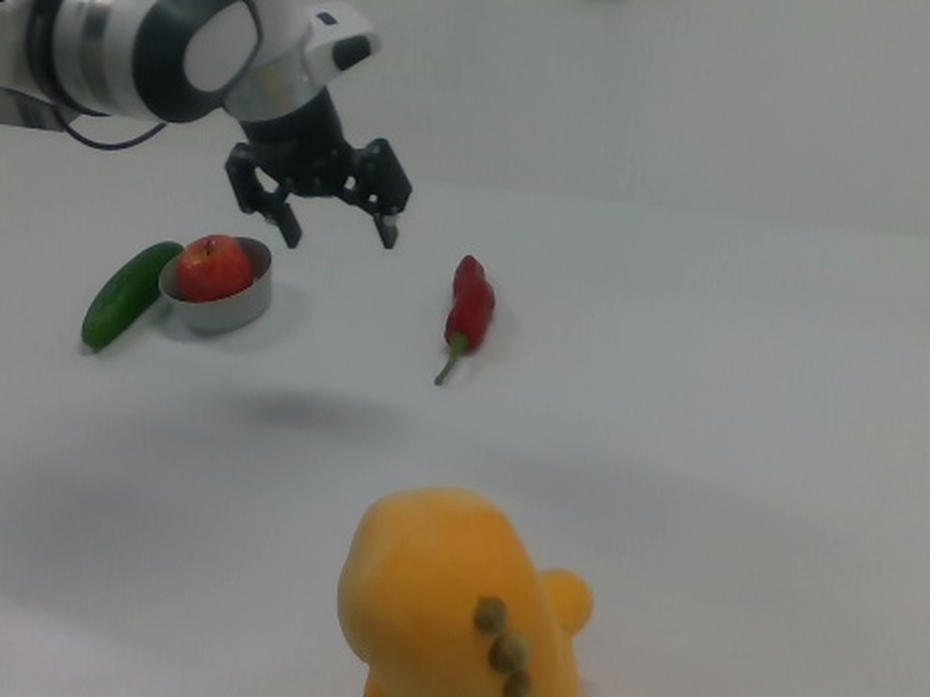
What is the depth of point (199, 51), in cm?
79.3
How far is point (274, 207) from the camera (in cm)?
102.8
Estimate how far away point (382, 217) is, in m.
1.009
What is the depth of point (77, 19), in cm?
79.9
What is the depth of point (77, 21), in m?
0.799
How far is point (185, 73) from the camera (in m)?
0.788
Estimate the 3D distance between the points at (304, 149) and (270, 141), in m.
0.027
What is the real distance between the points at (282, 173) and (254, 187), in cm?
6.0
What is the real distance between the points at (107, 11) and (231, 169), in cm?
23.9
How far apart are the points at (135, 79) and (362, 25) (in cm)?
20.5
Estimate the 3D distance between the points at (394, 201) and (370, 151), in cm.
4.8
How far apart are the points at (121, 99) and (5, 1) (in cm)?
10.9
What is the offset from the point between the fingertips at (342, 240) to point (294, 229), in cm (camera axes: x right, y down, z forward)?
-4.3, -0.9, 1.0
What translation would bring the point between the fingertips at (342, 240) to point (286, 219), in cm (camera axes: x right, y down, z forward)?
-4.8, -1.7, -0.4
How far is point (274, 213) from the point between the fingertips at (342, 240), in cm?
6.4
